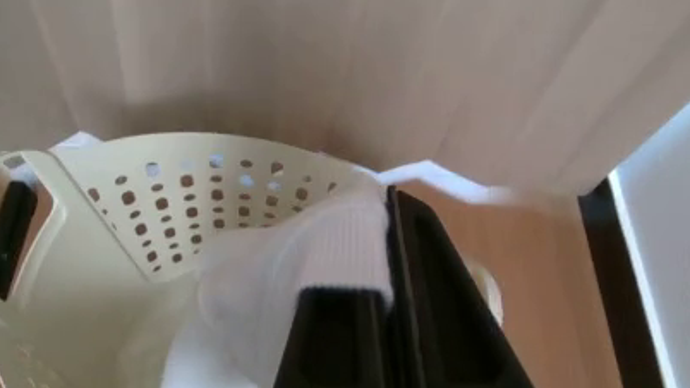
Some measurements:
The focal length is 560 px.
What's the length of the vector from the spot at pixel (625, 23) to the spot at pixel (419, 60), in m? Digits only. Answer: 0.240
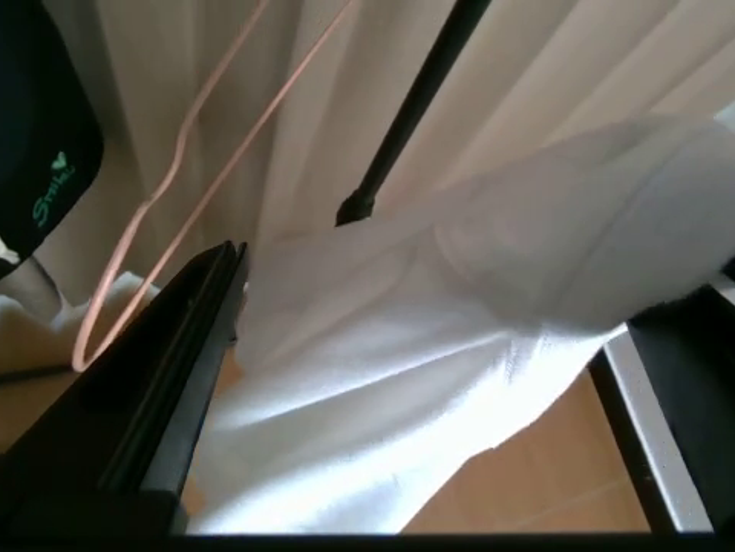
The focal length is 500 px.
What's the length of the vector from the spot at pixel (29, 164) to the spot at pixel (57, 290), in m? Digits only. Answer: 0.562
